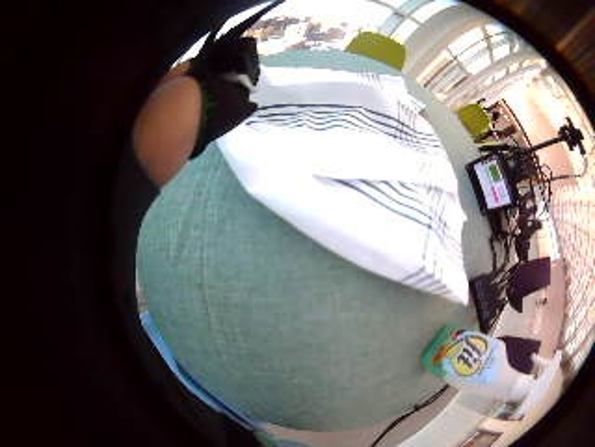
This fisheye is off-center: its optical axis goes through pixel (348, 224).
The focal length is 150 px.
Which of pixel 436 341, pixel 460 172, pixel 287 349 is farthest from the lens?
pixel 460 172

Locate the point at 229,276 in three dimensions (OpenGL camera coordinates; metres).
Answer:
(-0.100, -0.043, -0.098)

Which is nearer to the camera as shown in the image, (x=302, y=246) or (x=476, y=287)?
(x=302, y=246)

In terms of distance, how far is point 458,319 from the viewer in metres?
0.18

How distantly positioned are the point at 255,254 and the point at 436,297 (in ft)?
0.72

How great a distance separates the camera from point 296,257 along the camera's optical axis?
124 millimetres

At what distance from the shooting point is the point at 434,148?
0.640 ft

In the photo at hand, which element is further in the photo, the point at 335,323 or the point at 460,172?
the point at 460,172

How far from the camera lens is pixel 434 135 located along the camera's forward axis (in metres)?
0.20

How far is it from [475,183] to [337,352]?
0.41 metres

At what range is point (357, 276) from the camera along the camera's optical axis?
140 mm

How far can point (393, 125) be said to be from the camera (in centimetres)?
16.4

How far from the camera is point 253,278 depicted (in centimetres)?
10.6

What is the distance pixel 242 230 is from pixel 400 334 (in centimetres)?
19.9

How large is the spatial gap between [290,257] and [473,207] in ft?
1.17

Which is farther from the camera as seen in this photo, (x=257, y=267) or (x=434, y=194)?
(x=434, y=194)

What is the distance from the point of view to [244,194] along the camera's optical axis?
0.377ft

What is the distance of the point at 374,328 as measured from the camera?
0.13 metres

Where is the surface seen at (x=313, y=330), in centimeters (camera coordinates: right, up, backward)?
(-3.2, -9.5, -11.4)

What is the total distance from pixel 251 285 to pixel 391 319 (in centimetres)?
14.3

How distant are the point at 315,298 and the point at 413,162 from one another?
0.18 metres

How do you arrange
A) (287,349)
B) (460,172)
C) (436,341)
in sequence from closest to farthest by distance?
1. (287,349)
2. (436,341)
3. (460,172)

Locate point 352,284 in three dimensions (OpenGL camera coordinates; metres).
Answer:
(0.003, -0.055, -0.137)
